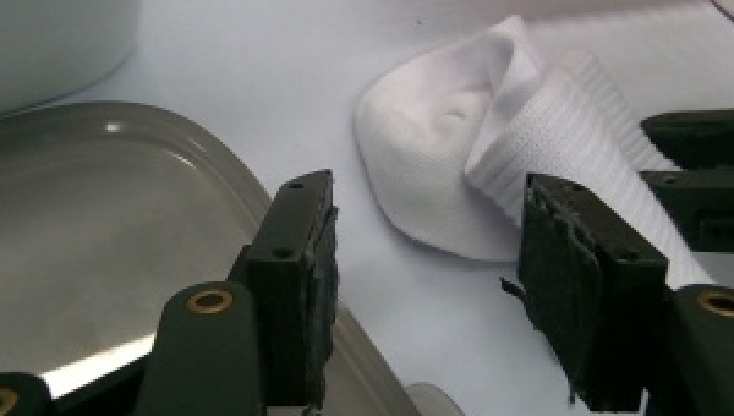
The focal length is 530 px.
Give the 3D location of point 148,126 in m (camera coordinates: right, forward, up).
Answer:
(-0.054, 0.133, 0.020)

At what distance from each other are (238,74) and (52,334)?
0.085 m

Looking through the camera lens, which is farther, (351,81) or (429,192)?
(351,81)

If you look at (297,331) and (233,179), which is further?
(233,179)

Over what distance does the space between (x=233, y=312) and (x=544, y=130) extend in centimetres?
8.6

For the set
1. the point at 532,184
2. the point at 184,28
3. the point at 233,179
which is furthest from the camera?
the point at 184,28

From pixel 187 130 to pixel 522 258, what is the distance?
3.44 inches

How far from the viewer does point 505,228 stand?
5.55 inches

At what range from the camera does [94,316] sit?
10.7 cm

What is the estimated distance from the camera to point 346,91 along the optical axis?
16.4 cm

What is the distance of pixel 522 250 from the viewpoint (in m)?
0.104

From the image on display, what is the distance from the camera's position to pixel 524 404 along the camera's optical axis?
126 millimetres

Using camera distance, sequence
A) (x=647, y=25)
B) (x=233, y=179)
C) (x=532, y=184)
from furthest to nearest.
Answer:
(x=647, y=25) → (x=233, y=179) → (x=532, y=184)

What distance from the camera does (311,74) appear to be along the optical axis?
0.536ft

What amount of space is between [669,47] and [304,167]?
0.190m

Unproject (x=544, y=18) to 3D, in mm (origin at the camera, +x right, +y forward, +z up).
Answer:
(74, 219, 79)

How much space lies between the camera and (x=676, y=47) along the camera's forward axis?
0.239 m

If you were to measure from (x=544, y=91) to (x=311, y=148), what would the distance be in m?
0.063

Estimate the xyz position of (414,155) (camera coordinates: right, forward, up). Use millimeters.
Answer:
(13, 147, 15)

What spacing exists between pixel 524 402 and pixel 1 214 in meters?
0.124

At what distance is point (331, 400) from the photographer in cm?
11.2

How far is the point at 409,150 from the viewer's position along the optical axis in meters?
0.148

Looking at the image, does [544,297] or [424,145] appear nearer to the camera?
[544,297]
